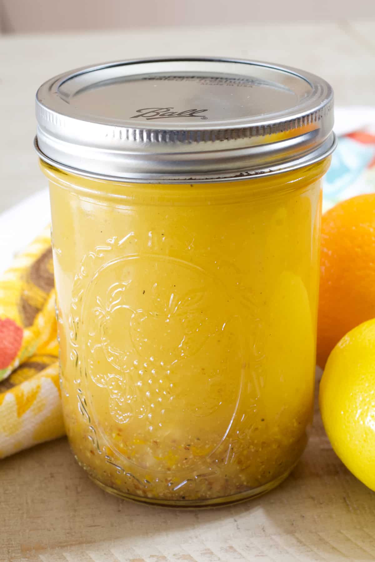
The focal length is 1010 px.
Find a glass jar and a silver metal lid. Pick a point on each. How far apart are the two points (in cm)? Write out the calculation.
Glass jar: pixel (184, 281), depth: about 30.0 cm
Silver metal lid: pixel (183, 120), depth: about 29.5 cm
Difference in the image plane: about 4.7 cm
Depth difference = 30.0 - 29.5 = 0.5 cm
Distance = sqrt(difference in the image plane^2 + depth difference^2) = sqrt(4.7^2 + 0.5^2) = 4.7 cm
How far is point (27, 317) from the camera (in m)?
0.393
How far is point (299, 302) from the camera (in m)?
0.322
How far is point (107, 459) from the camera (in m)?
0.333
